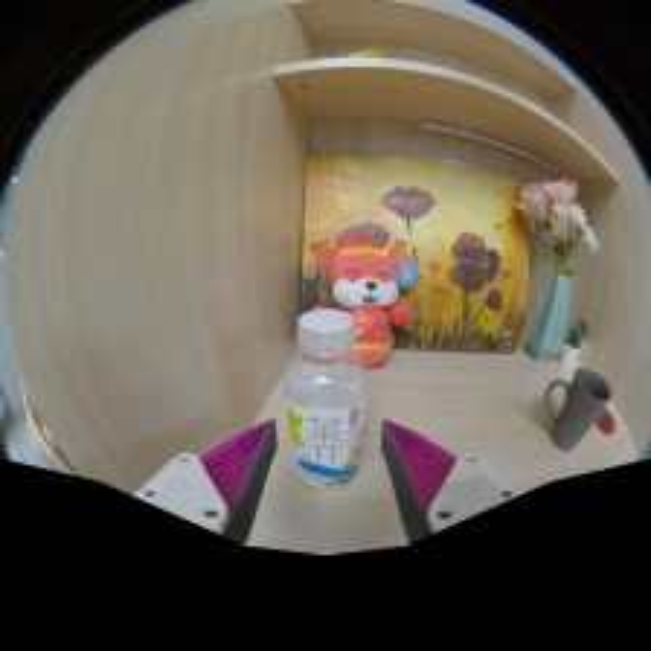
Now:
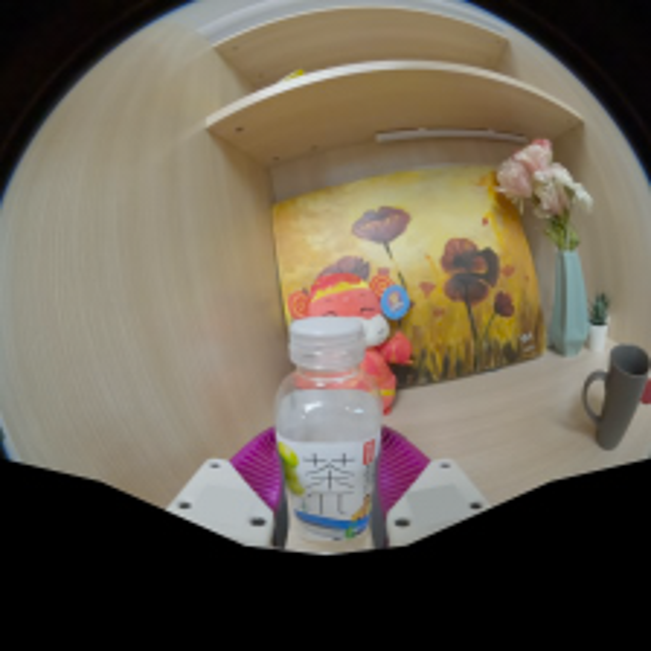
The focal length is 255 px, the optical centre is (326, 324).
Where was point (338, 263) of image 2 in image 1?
[362, 225]
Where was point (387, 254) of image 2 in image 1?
[407, 229]
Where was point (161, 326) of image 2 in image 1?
[217, 257]
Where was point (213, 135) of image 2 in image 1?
[278, 83]
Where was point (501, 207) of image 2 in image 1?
[514, 219]
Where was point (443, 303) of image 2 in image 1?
[444, 284]
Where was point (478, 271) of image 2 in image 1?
[480, 266]
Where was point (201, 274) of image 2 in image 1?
[252, 213]
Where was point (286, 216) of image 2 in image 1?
[321, 171]
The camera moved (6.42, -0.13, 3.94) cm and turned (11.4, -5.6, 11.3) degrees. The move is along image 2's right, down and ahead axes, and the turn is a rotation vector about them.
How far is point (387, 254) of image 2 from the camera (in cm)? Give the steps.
Same point in image 1: (407, 229)
Lens distortion: too large to triangulate
Depth ~ 42.4 cm
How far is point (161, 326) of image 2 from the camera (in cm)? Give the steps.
Same point in image 1: (217, 257)
Lens distortion: too large to triangulate
Depth ~ 19.7 cm
